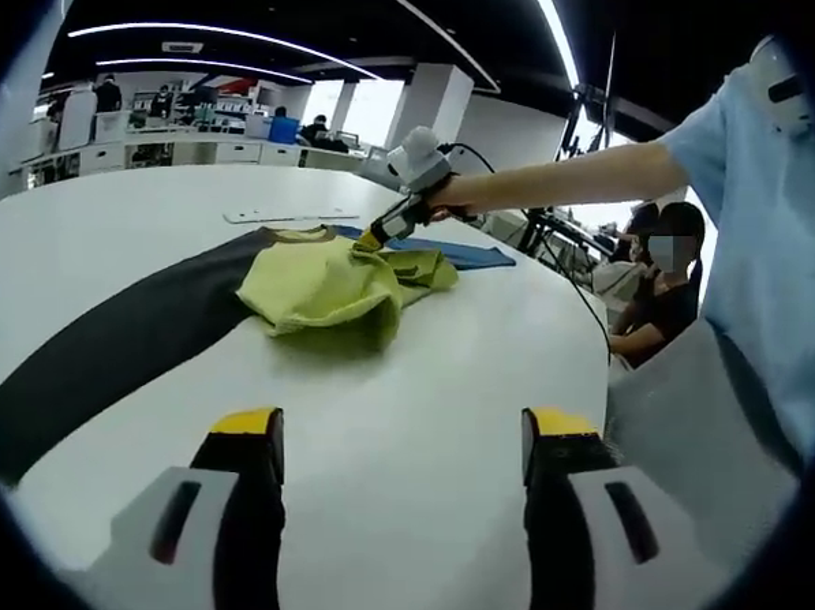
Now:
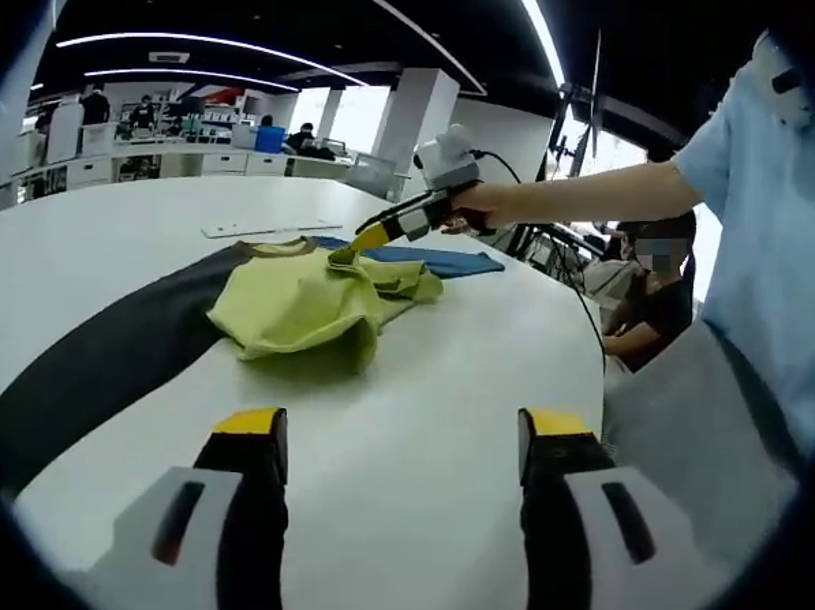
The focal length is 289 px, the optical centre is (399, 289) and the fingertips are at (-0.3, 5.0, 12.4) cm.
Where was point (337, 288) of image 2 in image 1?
[359, 273]
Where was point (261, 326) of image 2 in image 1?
[291, 302]
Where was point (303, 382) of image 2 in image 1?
[328, 357]
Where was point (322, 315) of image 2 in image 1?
[348, 295]
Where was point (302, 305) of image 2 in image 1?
[329, 284]
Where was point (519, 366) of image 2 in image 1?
[527, 357]
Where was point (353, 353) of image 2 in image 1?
[375, 332]
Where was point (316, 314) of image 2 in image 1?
[342, 293]
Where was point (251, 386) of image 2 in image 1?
[280, 361]
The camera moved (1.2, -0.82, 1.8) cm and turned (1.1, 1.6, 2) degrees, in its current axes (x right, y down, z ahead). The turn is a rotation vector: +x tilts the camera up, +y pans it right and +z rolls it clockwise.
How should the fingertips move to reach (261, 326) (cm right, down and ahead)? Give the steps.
Same point in image 1: (291, 302)
Lens distortion: too large to triangulate
Estimated depth ≈ 22.0 cm
Right of the camera ≈ -11.6 cm
Down from the camera ≈ 3.1 cm
From the fingertips = (right, down, depth) − fingertips = (-11.6, 3.1, 22.0) − (-0.3, 5.0, 12.4) = (-11.3, -1.9, 9.6) cm
Would closing now pinch that exact spot? no
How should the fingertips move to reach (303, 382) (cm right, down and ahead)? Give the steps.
Same point in image 1: (328, 357)
Lens distortion: too large to triangulate
Estimated depth ≈ 20.6 cm
Right of the camera ≈ -7.4 cm
Down from the camera ≈ 7.2 cm
From the fingertips = (right, down, depth) − fingertips = (-7.4, 7.2, 20.6) − (-0.3, 5.0, 12.4) = (-7.1, 2.2, 8.2) cm
Would closing now pinch that exact spot? no
